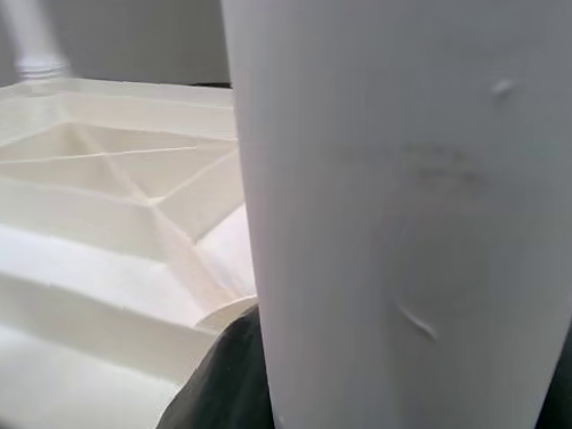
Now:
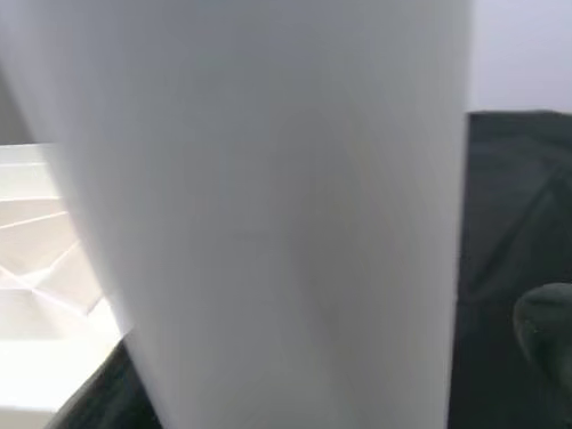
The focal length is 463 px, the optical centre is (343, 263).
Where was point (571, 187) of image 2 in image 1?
out of view
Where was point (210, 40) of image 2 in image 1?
out of view
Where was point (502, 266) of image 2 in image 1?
out of view
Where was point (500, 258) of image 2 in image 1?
out of view
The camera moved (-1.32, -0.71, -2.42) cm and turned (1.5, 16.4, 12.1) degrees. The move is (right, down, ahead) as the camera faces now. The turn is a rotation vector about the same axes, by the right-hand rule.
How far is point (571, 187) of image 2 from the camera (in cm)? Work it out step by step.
Match in image 1: out of view, so can't triangulate
Depth ≈ 36.3 cm
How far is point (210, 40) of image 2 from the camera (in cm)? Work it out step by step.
Match in image 1: out of view, so can't triangulate
Depth ≈ 5.2 cm
